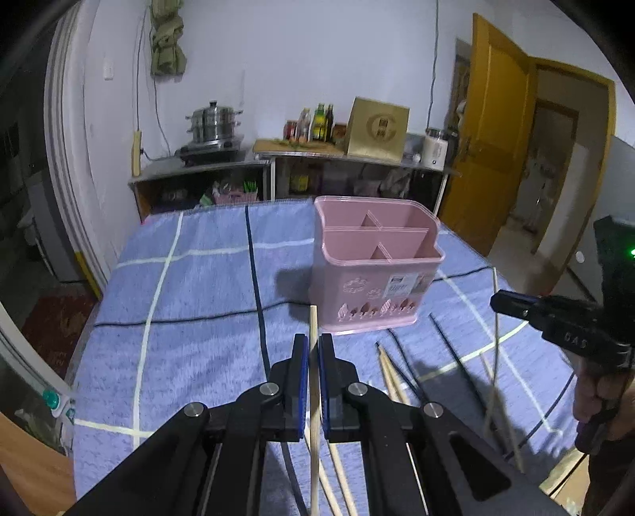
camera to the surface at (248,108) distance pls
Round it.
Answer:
I'd estimate 120 cm.
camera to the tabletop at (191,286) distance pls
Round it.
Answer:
I'd estimate 34 cm.
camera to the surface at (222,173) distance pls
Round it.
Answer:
I'd estimate 111 cm.
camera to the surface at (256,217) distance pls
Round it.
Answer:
I'd estimate 51 cm.
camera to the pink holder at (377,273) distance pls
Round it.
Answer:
I'd estimate 25 cm.
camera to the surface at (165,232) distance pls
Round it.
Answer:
I'd estimate 45 cm.
